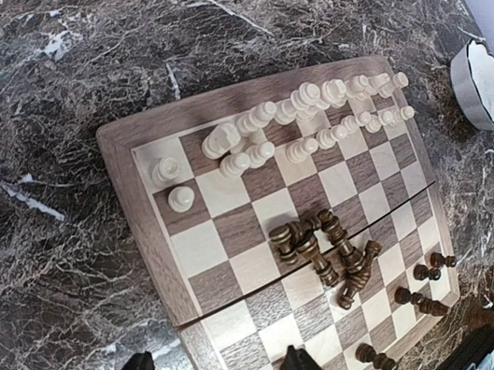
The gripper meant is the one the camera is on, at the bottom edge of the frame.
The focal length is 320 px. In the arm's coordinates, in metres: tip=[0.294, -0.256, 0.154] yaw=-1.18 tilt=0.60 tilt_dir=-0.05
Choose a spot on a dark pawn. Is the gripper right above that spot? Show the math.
Dark pawn: pixel (422, 274)
Going straight down, the gripper lands at: (169, 300)
Gap right in the picture ≈ 0.230 m
Gap up in the picture ≈ -0.003 m
Picture right, in the arm's axes = (cos(yaw), sin(yaw)) = (cos(-1.18), sin(-1.18)) = (0.381, -0.925)
Picture up, in the arm's axes = (-sin(yaw), cos(yaw)) = (0.925, 0.381)
Move = gap right * picture right + gap up * picture up = 0.230 * (0.381, -0.925) + (-0.003) * (0.925, 0.381) = (0.085, -0.214) m
New position = tip + move = (0.294, -0.256) + (0.085, -0.214) = (0.379, -0.470) m
Length of the move = sqrt(0.085^2 + (-0.214)^2) = 0.230 m
Lined up (within 0.02 m)? 0.230 >= 0.02, so no
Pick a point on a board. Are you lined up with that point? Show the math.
Board: pixel (237, 345)
Going straight down, the gripper lands at: (169, 300)
Gap right in the picture ≈ 0.048 m
Gap up in the picture ≈ -0.037 m
Picture right, in the arm's axes = (cos(yaw), sin(yaw)) = (cos(-1.18), sin(-1.18)) = (0.381, -0.925)
Picture up, in the arm's axes = (-sin(yaw), cos(yaw)) = (0.925, 0.381)
Move = gap right * picture right + gap up * picture up = 0.048 * (0.381, -0.925) + (-0.037) * (0.925, 0.381) = (-0.016, -0.058) m
New position = tip + move = (0.294, -0.256) + (-0.016, -0.058) = (0.278, -0.314) m
Length of the move = sqrt((-0.016)^2 + (-0.058)^2) = 0.060 m
Lined up (within 0.02 m)? 0.060 >= 0.02, so no
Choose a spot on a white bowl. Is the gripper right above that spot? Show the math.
White bowl: pixel (472, 92)
Going straight down, the gripper lands at: (169, 300)
Gap right in the picture ≈ 0.379 m
Gap up in the picture ≈ 0.208 m
Picture right, in the arm's axes = (cos(yaw), sin(yaw)) = (cos(-1.18), sin(-1.18)) = (0.381, -0.925)
Picture up, in the arm's axes = (-sin(yaw), cos(yaw)) = (0.925, 0.381)
Move = gap right * picture right + gap up * picture up = 0.379 * (0.381, -0.925) + 0.208 * (0.925, 0.381) = (0.337, -0.271) m
New position = tip + move = (0.294, -0.256) + (0.337, -0.271) = (0.631, -0.527) m
Length of the move = sqrt(0.337^2 + (-0.271)^2) = 0.432 m
Lined up (within 0.02 m)? 0.432 >= 0.02, so no
